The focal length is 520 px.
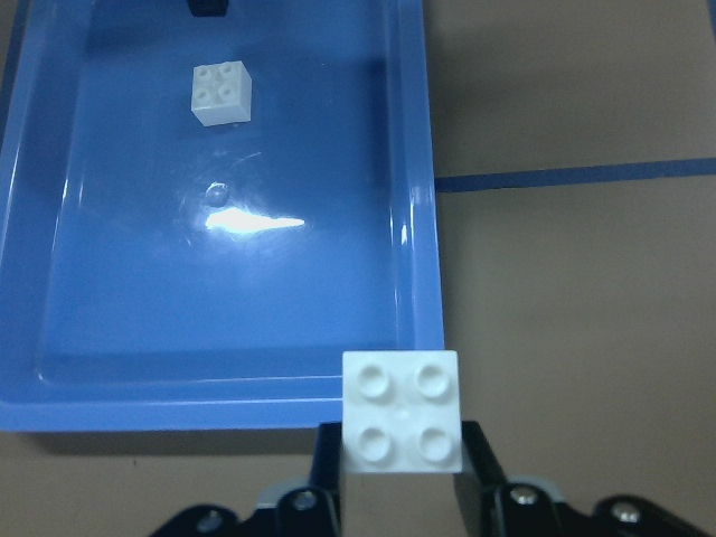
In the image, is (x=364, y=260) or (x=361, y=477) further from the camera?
(x=364, y=260)

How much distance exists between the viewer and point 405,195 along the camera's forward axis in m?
0.288

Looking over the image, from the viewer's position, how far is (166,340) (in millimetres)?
287

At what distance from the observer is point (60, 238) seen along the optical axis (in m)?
0.314

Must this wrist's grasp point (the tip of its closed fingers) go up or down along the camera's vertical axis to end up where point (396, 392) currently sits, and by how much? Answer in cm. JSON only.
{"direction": "up", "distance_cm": 2.6}

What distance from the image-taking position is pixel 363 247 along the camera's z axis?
288mm

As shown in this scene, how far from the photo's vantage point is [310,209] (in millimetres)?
298

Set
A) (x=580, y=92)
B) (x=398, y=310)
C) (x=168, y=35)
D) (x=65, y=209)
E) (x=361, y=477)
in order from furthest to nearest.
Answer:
(x=168, y=35), (x=65, y=209), (x=580, y=92), (x=398, y=310), (x=361, y=477)

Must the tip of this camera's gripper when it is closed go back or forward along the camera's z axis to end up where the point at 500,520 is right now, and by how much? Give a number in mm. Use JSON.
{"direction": "back", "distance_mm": 51}

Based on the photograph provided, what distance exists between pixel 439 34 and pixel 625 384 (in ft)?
0.747

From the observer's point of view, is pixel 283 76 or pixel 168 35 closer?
pixel 283 76

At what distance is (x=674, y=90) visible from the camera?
291 millimetres

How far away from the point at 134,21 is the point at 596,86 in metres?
0.305

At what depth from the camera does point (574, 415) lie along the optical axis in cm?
25.1

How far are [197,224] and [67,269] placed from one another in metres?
0.083

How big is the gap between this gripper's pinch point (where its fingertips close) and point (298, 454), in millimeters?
117

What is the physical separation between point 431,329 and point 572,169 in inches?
4.95

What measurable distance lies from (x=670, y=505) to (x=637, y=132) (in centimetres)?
19.1

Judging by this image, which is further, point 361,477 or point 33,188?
point 33,188

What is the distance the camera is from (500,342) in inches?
10.41

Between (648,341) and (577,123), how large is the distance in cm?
12.6

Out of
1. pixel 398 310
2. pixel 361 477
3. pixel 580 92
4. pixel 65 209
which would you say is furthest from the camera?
pixel 65 209

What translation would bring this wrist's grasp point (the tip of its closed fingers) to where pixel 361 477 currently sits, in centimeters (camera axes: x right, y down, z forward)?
(-1.2, 4.5, 9.6)

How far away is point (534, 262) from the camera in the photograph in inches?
10.78

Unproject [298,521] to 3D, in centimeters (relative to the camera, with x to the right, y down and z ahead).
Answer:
(-1.4, 5.3, 10.6)

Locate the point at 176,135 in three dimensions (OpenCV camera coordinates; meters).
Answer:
(-0.118, -0.081, 0.324)

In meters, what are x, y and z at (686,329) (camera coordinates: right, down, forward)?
(0.159, 0.032, 0.255)
